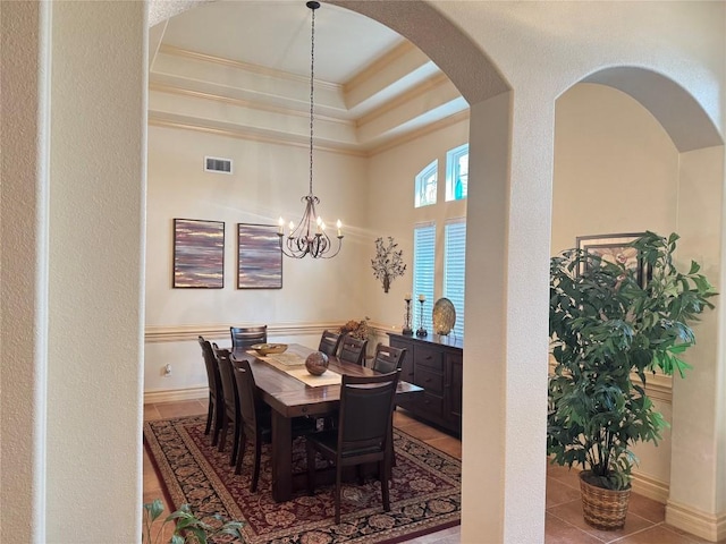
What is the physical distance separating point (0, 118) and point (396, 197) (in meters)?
5.65

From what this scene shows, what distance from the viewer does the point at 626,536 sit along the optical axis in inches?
118

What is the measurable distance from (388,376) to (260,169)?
13.5ft

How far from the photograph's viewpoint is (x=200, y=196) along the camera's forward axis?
237 inches

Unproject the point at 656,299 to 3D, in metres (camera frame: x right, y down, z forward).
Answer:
(1.76, 0.17, 2.88)

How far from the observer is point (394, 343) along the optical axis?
18.5 ft

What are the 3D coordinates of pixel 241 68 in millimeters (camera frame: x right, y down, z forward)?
(-1426, -2381, 5609)

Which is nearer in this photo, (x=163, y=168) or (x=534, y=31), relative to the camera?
(x=534, y=31)

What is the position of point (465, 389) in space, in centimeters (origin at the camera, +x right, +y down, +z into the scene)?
(49, 56, 228)

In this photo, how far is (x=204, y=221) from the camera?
237 inches

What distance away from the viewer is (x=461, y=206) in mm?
5449

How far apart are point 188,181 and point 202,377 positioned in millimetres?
2471

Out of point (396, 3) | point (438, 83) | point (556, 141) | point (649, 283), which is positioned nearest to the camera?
point (396, 3)

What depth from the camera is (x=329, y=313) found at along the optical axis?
6926mm

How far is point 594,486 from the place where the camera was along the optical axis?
3.09 meters

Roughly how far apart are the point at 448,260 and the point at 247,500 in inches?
134

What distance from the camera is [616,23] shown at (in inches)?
95.0

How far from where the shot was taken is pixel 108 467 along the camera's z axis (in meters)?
1.28

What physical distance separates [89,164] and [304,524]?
2.64 meters

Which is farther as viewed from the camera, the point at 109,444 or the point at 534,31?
the point at 534,31

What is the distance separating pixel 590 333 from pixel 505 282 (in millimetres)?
1117

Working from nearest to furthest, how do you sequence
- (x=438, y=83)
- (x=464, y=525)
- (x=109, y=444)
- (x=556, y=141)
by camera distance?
(x=109, y=444) < (x=464, y=525) < (x=556, y=141) < (x=438, y=83)

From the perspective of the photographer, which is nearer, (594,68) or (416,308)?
(594,68)
